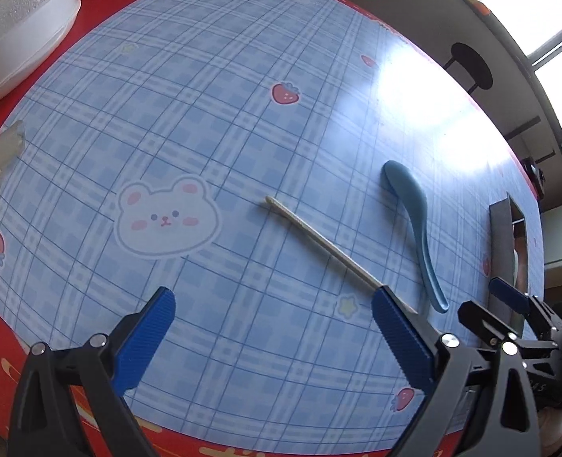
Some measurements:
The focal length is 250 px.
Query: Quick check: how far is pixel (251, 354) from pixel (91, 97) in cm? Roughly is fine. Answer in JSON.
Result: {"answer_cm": 23}
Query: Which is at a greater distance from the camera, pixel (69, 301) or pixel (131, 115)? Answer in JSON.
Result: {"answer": "pixel (131, 115)"}
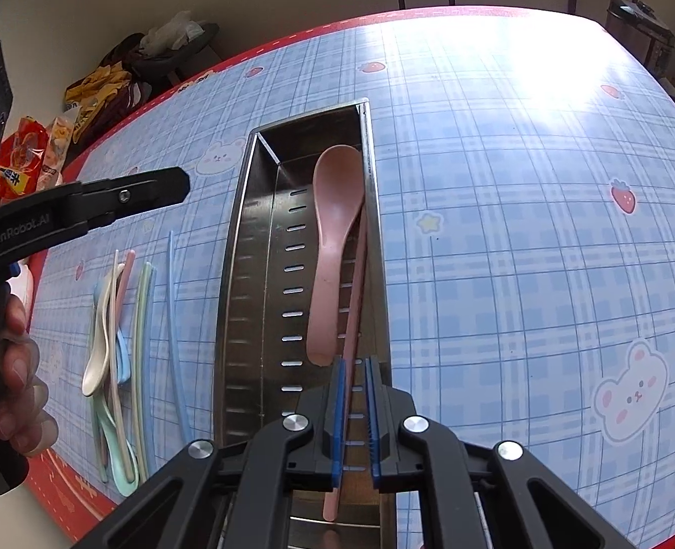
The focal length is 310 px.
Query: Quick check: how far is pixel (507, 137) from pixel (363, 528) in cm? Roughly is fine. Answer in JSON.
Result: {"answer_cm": 29}
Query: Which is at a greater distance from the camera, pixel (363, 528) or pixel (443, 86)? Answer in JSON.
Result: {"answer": "pixel (443, 86)"}
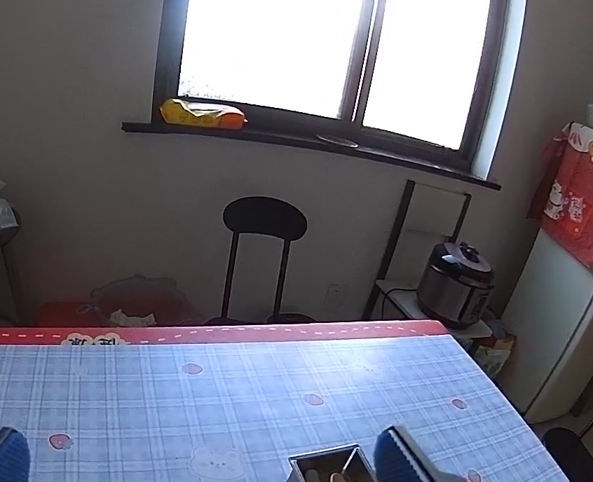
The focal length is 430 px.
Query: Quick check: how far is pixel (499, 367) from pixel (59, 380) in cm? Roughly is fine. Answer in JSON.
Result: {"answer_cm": 197}
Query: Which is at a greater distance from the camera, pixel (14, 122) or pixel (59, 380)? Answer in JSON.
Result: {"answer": "pixel (14, 122)"}
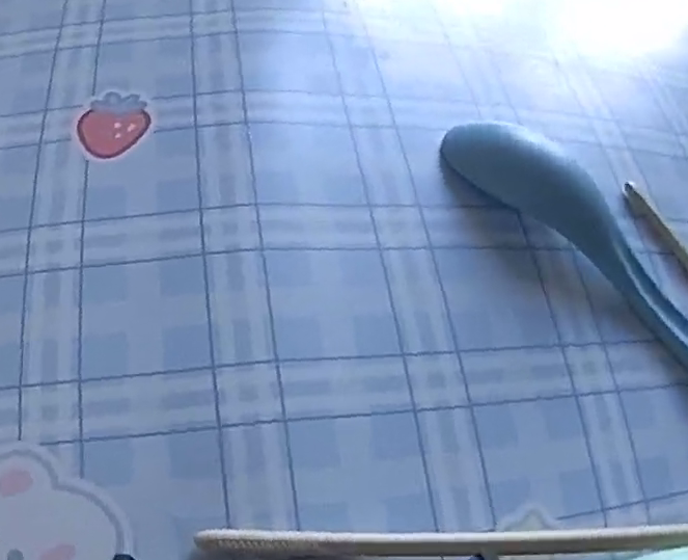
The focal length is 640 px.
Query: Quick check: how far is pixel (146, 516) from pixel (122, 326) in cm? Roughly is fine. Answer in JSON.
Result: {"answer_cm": 5}
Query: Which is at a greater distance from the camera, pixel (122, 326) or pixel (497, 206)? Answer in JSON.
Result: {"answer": "pixel (497, 206)"}
